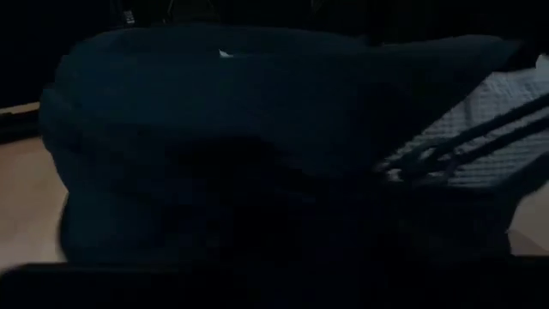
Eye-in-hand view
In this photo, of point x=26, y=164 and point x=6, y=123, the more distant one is point x=6, y=123.
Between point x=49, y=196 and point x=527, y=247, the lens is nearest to point x=527, y=247.
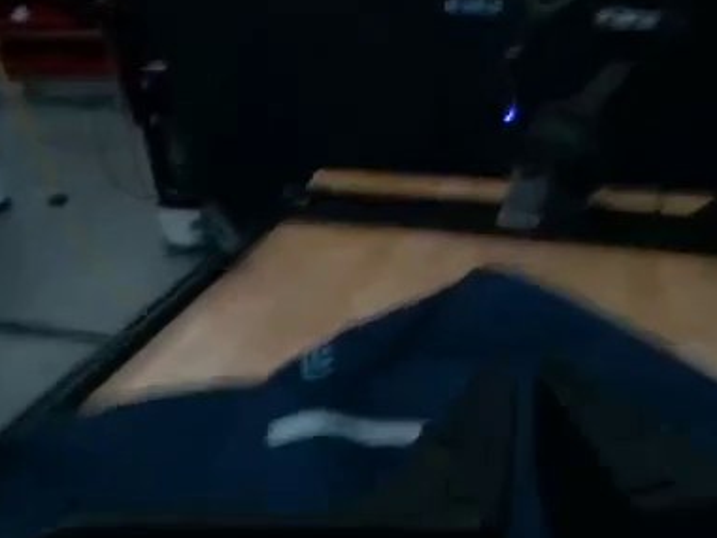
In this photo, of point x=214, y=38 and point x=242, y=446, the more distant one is point x=214, y=38.
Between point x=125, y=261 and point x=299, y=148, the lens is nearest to point x=299, y=148.
